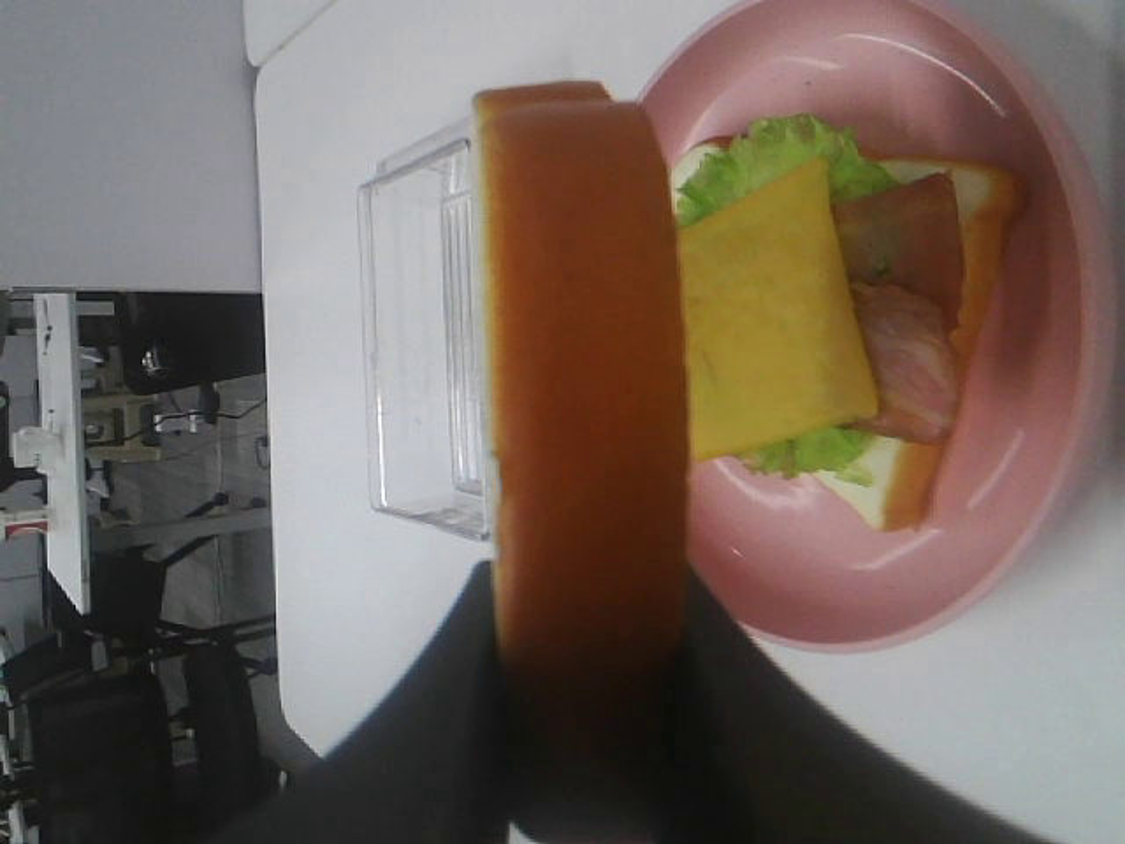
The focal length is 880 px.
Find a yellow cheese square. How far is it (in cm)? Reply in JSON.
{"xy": [779, 368], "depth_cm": 27.3}
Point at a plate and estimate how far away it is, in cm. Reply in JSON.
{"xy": [900, 71], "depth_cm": 26.9}
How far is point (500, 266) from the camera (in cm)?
8.0
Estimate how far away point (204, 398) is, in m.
3.364
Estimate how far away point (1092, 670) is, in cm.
23.9
